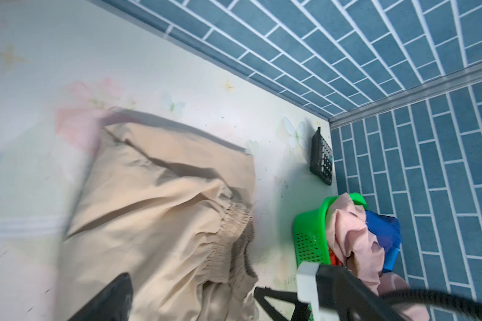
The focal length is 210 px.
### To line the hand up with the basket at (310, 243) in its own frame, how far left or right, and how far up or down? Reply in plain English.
You'd move 17.5 cm to the right and 26.8 cm down.

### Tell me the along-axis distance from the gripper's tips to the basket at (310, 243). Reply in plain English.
That'd be 26.5 cm.

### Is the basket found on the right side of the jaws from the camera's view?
yes

